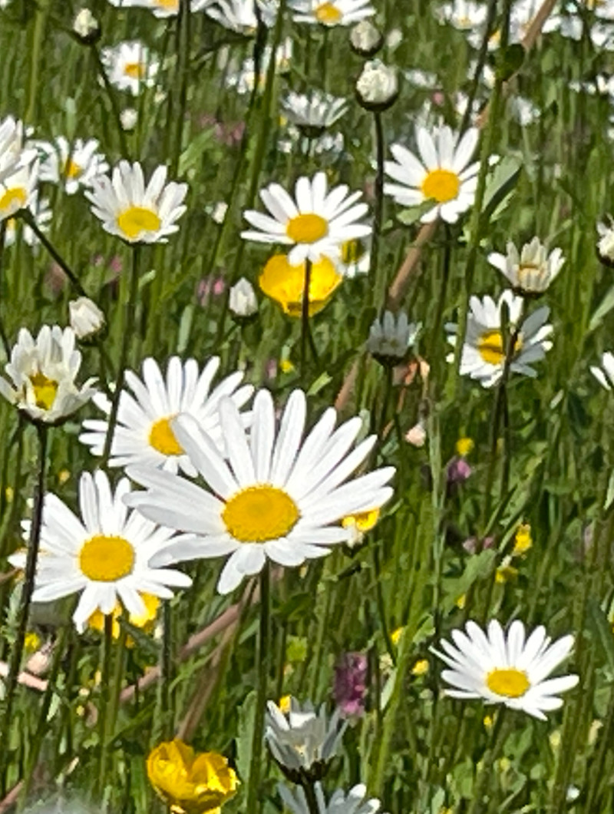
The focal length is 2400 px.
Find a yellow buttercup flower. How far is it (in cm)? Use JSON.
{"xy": [295, 284], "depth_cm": 72.2}
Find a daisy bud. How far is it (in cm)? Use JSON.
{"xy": [377, 86], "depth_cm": 62.5}
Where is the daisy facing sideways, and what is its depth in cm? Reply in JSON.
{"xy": [262, 488], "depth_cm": 48.8}
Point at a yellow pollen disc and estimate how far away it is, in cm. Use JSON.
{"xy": [260, 514], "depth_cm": 47.5}
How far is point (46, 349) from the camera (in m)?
0.52
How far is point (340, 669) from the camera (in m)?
0.62
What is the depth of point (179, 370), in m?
0.58
